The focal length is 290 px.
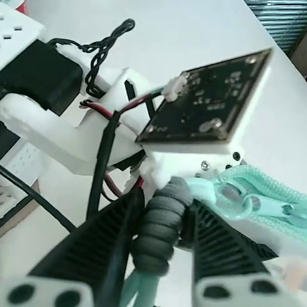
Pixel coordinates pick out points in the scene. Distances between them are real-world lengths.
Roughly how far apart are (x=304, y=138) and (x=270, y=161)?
8.8 centimetres

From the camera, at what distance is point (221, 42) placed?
0.60 meters

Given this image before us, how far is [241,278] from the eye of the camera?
0.08 meters

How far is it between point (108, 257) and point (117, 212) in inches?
0.95

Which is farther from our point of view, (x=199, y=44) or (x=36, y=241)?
(x=199, y=44)

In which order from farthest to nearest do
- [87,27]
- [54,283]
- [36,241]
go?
[87,27]
[36,241]
[54,283]

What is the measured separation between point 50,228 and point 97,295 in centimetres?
31.9

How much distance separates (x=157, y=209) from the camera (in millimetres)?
124

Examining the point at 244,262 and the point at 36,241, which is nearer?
the point at 244,262

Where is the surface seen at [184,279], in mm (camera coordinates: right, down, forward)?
(36, 150, 343)

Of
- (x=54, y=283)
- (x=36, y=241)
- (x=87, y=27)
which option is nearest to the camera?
(x=54, y=283)

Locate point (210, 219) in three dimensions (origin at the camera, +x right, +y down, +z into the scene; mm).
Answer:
(23, 26, 113)

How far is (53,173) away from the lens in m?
0.41

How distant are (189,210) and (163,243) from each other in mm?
17

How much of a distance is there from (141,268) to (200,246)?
0.097ft

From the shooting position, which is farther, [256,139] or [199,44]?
[199,44]

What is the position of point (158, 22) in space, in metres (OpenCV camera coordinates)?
(0.010, -0.275, 0.606)

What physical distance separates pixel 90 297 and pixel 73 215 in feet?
1.06

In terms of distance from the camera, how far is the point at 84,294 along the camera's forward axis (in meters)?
0.08

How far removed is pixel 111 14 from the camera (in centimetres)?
59.8

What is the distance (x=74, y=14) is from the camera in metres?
0.58

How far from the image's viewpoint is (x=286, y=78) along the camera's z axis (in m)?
0.51

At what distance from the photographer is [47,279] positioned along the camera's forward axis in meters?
0.08
